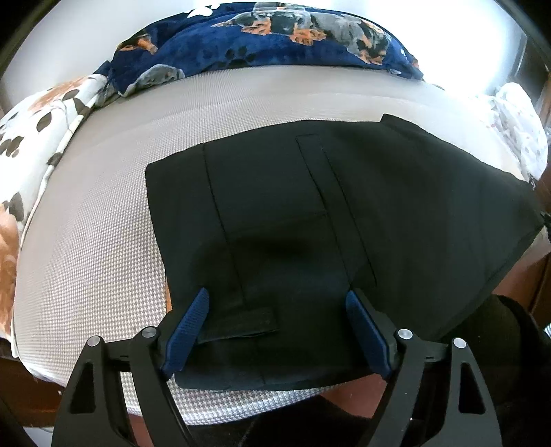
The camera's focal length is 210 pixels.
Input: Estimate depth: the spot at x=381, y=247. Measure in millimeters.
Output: roughly 129 mm
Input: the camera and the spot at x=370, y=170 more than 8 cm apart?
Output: yes
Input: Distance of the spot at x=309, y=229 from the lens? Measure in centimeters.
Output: roughly 13.0 cm
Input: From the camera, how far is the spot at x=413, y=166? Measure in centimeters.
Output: roughly 16.3 cm
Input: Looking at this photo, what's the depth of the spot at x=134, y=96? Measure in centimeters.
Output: roughly 28.9 cm
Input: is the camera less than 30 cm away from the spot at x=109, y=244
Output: yes
